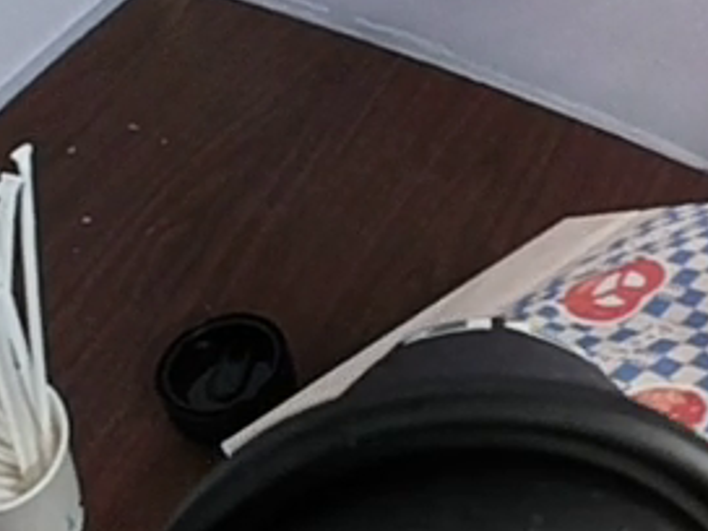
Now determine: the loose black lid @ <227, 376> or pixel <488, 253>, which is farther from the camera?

pixel <488, 253>

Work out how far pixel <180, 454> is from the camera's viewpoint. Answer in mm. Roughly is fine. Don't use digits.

five hundred sixty-seven millimetres

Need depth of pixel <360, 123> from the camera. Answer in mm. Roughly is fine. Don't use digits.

seven hundred eighty-four millimetres

